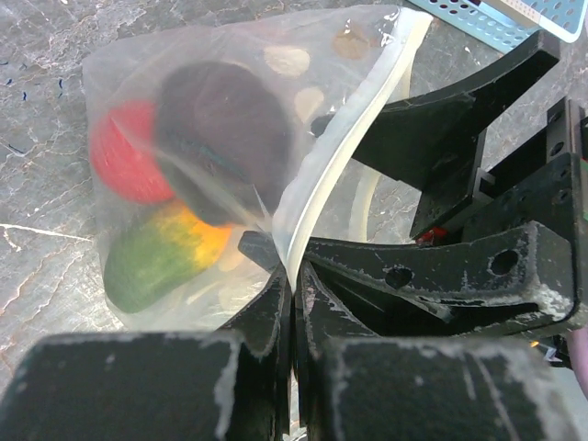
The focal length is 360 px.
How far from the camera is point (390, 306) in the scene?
13.7 centimetres

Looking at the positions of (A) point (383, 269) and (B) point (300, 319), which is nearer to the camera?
(B) point (300, 319)

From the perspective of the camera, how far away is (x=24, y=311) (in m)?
0.293

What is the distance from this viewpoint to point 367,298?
0.455 feet

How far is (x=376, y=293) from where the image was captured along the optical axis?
0.442 feet

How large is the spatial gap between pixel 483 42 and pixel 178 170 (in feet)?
1.331

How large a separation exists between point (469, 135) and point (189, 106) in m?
0.238

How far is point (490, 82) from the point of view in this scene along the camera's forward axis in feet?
0.514

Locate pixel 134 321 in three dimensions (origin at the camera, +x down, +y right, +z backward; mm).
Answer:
(93, -151, -327)

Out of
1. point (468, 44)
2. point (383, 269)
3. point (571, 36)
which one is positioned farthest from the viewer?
point (468, 44)

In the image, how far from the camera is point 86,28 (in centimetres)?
29.1

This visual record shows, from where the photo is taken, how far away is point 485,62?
45.3cm

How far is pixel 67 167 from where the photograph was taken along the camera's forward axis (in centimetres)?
29.5

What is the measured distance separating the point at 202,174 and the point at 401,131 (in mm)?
192

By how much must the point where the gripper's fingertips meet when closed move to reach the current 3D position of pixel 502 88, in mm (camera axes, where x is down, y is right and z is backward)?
(-77, 92, -7)

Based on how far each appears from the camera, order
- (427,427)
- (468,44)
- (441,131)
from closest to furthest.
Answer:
(427,427) < (441,131) < (468,44)

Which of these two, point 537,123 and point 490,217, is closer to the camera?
point 490,217

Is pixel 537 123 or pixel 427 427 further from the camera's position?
pixel 537 123

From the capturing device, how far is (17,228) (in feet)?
0.939

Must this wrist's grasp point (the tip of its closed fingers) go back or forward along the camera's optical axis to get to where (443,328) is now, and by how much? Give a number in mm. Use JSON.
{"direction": "back", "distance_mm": 34}

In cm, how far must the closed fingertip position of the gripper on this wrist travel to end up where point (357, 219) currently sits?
25.6

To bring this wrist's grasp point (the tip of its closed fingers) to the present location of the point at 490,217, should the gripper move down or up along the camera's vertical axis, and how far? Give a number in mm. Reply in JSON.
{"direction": "up", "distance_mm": 20}

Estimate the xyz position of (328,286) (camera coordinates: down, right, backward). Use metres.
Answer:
(0.026, 0.011, -0.140)

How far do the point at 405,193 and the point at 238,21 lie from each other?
256 mm

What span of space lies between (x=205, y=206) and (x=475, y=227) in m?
0.245

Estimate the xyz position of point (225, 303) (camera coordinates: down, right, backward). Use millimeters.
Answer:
(83, -73, -353)

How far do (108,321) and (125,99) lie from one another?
0.641ft
